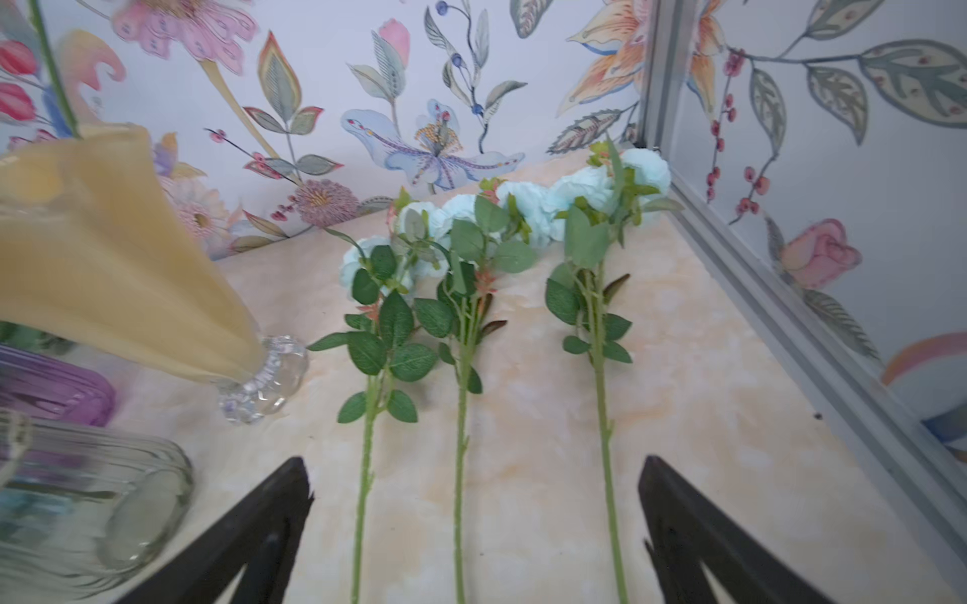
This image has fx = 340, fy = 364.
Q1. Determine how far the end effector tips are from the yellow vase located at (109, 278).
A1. 9.7 in

